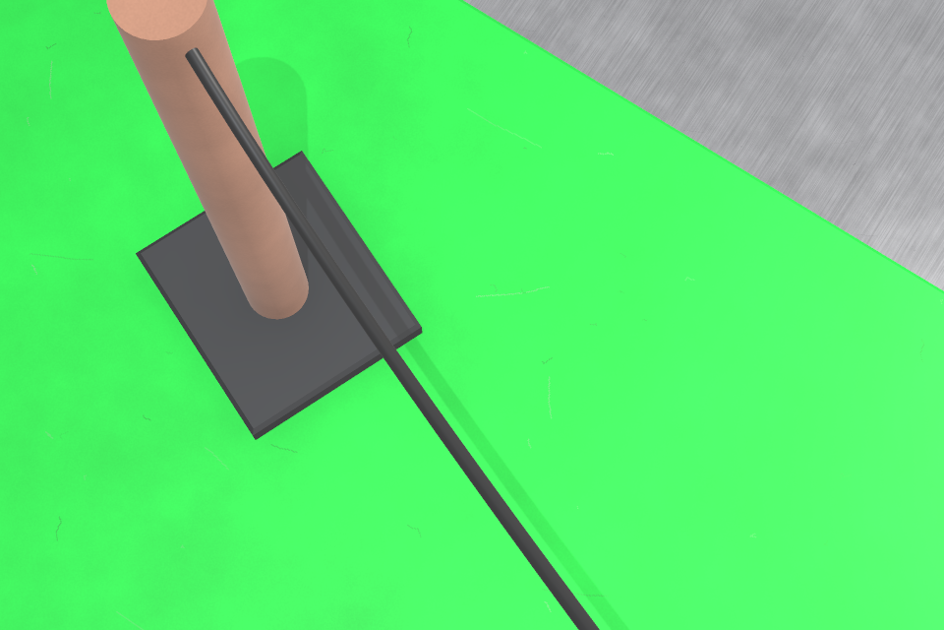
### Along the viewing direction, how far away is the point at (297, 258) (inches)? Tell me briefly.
It's about 28.6 inches away.

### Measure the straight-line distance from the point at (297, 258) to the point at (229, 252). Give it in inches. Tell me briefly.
Close to 2.0 inches.

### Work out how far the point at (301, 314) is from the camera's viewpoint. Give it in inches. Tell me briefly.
Approximately 30.4 inches.

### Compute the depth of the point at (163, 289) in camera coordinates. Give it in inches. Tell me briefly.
The depth is 30.5 inches.

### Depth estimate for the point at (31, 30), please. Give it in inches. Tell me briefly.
It's about 32.4 inches away.

